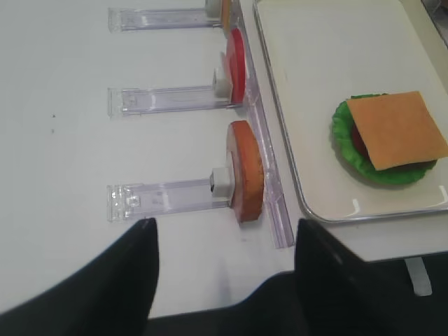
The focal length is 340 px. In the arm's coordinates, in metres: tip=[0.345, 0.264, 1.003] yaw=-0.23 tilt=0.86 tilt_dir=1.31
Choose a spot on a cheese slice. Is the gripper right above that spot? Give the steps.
Cheese slice: at (400, 133)
Where the gripper would land: (214, 298)
Error right in the picture ~ 0.200 m
Error up in the picture ~ 0.161 m
Picture right, in the arm's axes = (cos(yaw), sin(yaw)) = (cos(-0.23), sin(-0.23)) = (0.974, -0.228)
Picture up, in the arm's axes = (-sin(yaw), cos(yaw)) = (0.228, 0.974)
Move = error right * picture right + error up * picture up = 0.200 * (0.974, -0.228) + 0.161 * (0.228, 0.974) = (0.232, 0.111) m
New position = tip + move = (0.345, 0.264) + (0.232, 0.111) = (0.577, 0.375) m
Length of the move = sqrt(0.232**2 + 0.111**2) = 0.257 m
Lined up (within 0.02 m)? 0.257 >= 0.02, so no
